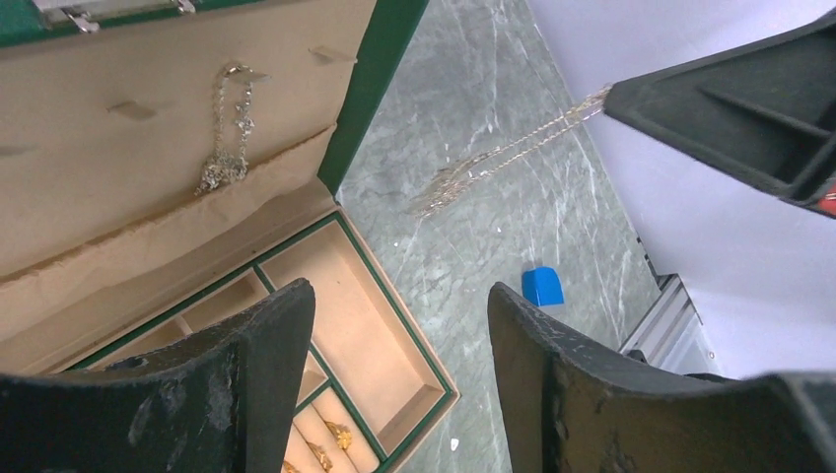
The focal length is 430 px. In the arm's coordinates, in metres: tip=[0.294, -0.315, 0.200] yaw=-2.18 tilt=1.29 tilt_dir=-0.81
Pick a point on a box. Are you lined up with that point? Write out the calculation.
Box: at (137, 260)
Spot straight below the gripper: (256, 337)
Error right in the image ≈ -0.080 m
Error up in the image ≈ 0.021 m
Image right, in the arm's axes = (cos(yaw), sin(yaw)) = (cos(-2.18), sin(-2.18)) = (-0.572, -0.820)
Image up, in the arm's axes = (-sin(yaw), cos(yaw)) = (0.820, -0.572)
Move = error right × image right + error up × image up = -0.080 × (-0.572, -0.820) + 0.021 × (0.820, -0.572) = (0.063, 0.054) m
Goal = tip + move = (0.294, -0.315) + (0.063, 0.054) = (0.357, -0.261) m
Length of the move = √(0.063² + 0.054²) = 0.083 m
Lined up (within 0.02 m)? 0.083 ≥ 0.02, so no
